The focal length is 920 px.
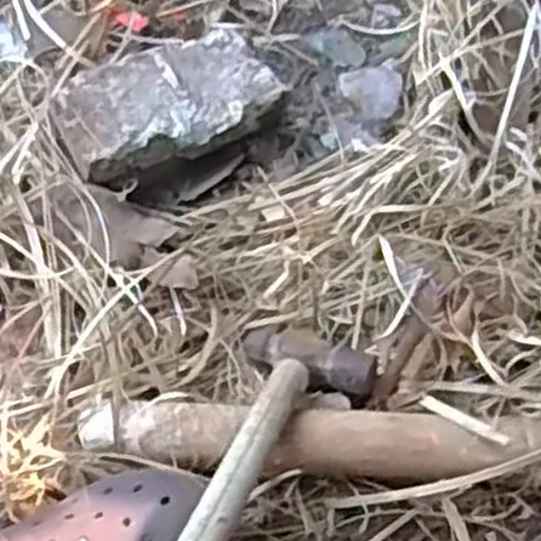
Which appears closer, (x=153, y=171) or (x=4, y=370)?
(x=4, y=370)

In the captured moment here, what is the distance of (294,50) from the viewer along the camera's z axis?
0.795 m

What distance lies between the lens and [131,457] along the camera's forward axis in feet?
2.030

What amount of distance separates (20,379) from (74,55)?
27.3cm

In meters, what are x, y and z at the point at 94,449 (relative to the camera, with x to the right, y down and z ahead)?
(-0.123, 0.124, 0.632)

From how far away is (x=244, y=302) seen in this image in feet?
2.273

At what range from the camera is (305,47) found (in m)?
0.795

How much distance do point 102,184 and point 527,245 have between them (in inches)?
12.61

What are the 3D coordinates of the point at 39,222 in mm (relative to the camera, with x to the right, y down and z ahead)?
(-174, -36, 685)

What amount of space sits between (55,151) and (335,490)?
1.090 feet

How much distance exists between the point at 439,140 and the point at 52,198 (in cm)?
29.6

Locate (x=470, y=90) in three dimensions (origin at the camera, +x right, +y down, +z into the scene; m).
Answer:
(0.150, -0.136, 0.700)

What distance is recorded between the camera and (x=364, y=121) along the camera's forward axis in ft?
2.475

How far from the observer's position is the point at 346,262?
2.264 ft

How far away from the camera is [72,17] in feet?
2.514

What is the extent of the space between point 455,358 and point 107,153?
29.4 centimetres

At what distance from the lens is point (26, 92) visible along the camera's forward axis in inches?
28.70

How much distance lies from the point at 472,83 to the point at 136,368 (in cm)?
33.2

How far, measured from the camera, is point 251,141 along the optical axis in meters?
0.746
